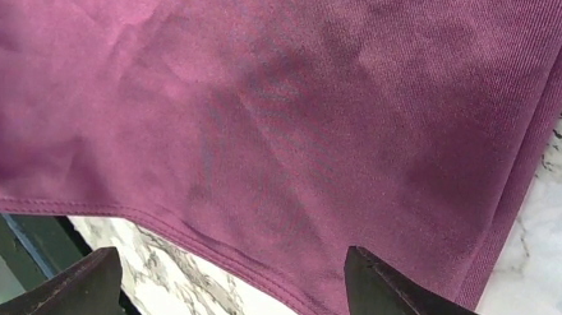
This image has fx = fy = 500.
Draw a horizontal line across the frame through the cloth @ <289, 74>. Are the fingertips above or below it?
below
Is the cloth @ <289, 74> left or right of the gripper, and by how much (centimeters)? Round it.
right: 2 centimetres
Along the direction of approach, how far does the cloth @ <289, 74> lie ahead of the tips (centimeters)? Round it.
about 6 centimetres
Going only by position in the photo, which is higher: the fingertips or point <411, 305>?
the fingertips
